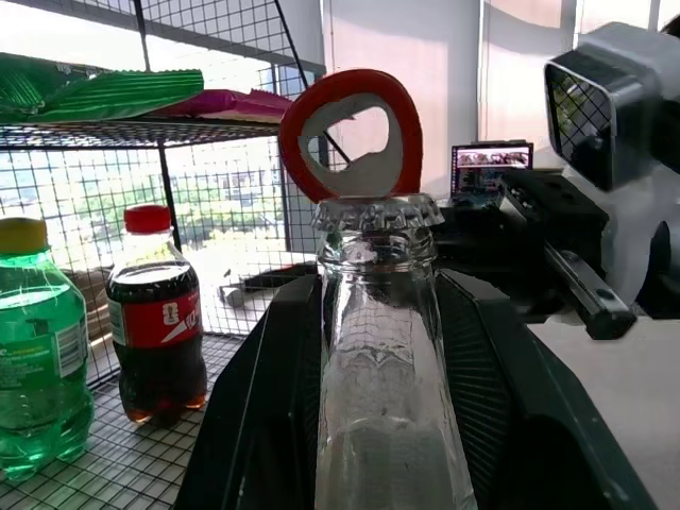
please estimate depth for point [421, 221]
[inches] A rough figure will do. 4
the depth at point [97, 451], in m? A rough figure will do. 0.28
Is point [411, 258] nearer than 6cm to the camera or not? no
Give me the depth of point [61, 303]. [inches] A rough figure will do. 10
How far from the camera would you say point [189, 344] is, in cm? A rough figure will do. 30
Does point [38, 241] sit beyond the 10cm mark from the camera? yes
